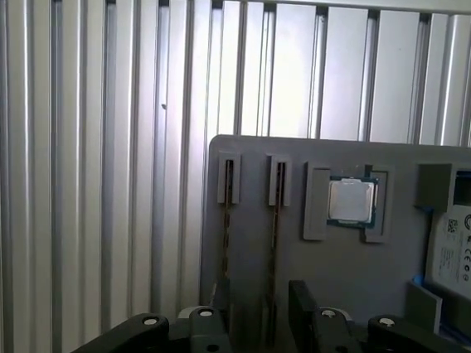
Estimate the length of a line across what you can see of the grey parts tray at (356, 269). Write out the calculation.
True size ≈ 17.3 cm
Edges: (202, 243), (424, 255)
Size in pixels = √((424 − 202)² + (255 − 243)²) = 222 px
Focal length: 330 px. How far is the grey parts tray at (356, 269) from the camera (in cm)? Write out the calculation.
Depth = focal length × true size / size in pixels = 330 × 17.3 / 222 = 25.7 cm
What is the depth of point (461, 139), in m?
0.25
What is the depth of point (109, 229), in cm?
25.9
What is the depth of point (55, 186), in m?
0.26
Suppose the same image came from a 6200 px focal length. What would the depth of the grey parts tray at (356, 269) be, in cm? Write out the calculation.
Depth = focal length × true size / size in pixels = 6200 × 17.3 / 222 = 483.2 cm
